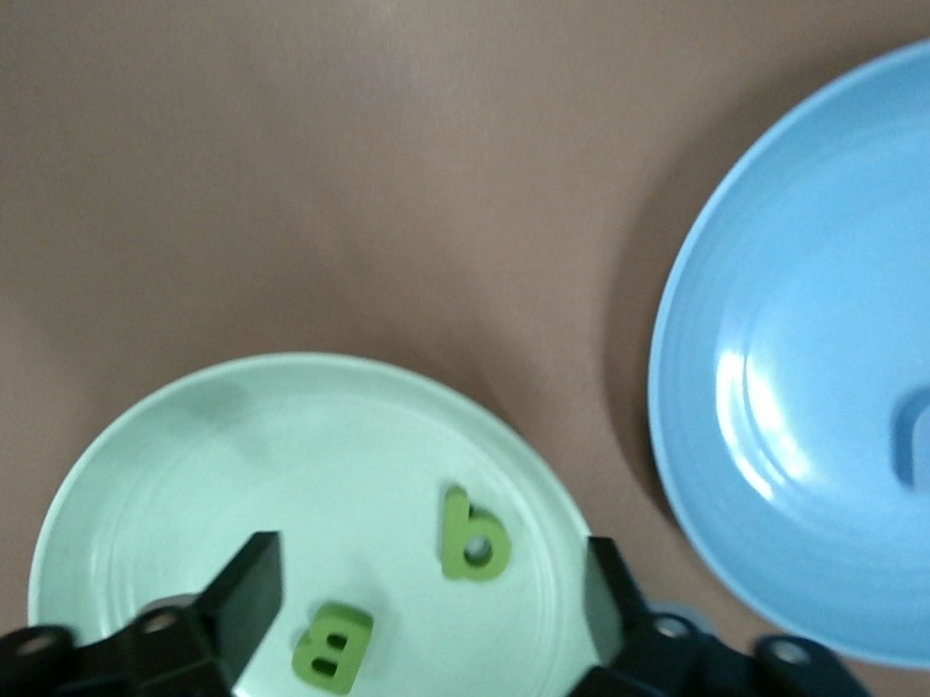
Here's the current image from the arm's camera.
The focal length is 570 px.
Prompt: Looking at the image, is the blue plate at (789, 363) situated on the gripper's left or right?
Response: I'd say right.

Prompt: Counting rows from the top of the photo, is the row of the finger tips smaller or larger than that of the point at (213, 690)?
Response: The row number is smaller for the finger tips.

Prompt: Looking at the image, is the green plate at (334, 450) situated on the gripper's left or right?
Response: I'd say left.

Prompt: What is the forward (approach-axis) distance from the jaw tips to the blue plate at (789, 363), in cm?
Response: Something like 2.9 cm.

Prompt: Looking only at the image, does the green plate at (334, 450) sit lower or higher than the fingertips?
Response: The green plate at (334, 450) is higher in the image.

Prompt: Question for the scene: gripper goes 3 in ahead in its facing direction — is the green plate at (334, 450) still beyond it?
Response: nope

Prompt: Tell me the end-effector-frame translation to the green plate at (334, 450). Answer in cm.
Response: It's 3.6 cm left, 2.6 cm up and 3.3 cm forward.

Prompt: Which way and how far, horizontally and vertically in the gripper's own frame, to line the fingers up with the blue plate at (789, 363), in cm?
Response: The alignment correction needed for the blue plate at (789, 363) in the end effector's frame is 11.8 cm right and 5.7 cm up.

